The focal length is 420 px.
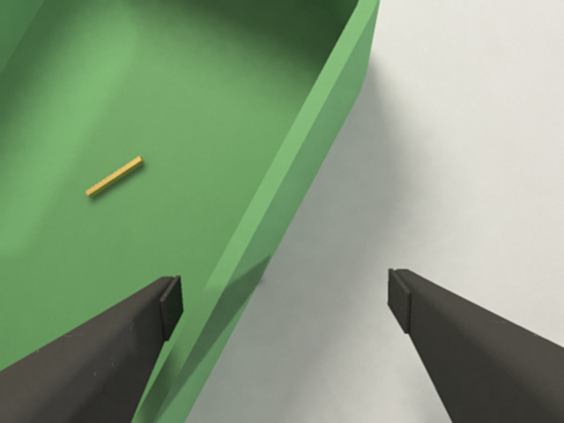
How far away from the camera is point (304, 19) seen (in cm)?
20.1

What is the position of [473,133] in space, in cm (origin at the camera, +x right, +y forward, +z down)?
(8.6, 18.8, -3.5)

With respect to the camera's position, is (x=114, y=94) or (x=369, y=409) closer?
(x=369, y=409)

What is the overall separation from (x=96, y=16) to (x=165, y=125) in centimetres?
7.1

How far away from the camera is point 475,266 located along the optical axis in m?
0.181

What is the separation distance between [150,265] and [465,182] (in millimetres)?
148

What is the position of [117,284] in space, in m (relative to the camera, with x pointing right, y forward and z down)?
(-0.077, 0.195, 0.034)

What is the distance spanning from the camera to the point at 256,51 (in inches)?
7.94

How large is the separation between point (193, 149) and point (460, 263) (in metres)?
0.132

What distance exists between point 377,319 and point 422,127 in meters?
0.089

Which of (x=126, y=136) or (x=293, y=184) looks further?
(x=126, y=136)

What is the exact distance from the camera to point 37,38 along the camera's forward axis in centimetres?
21.6

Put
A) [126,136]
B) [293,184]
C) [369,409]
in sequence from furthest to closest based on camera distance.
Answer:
[126,136] → [369,409] → [293,184]

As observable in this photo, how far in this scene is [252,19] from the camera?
0.204 m

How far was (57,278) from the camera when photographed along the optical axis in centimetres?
19.9

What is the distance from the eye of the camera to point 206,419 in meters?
0.186

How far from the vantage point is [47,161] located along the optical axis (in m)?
0.207
